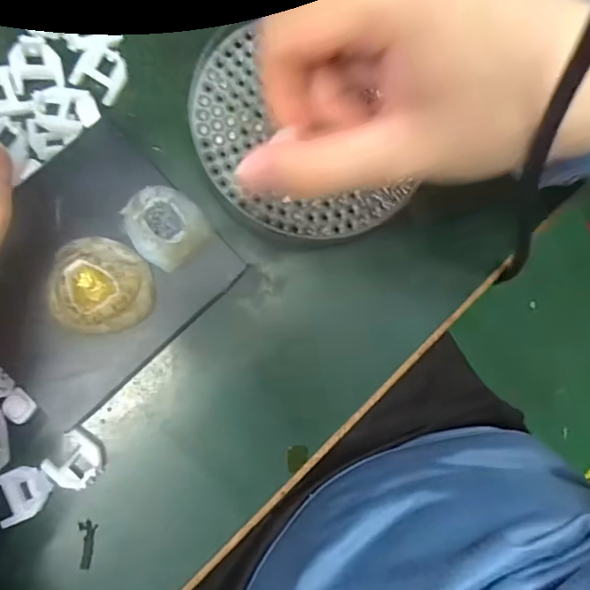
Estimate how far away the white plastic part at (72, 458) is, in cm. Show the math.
Endpoints: (94, 436), (57, 485)
True size ≈ 2.8 cm
Apparent size = sqrt((94 - 57)^2 + (485 - 436)^2) = 61 px
Focal length ≈ 510 px
Distance = focal length * true size / apparent size = 510 * 2.8 / 61 = 23.4 cm
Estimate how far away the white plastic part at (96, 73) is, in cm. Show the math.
Endpoints: (78, 58), (125, 86)
True size ≈ 2.5 cm
Apparent size = sqrt((125 - 78)^2 + (86 - 58)^2) = 55 px
Distance = focal length * true size / apparent size = 510 * 2.5 / 55 = 23.2 cm
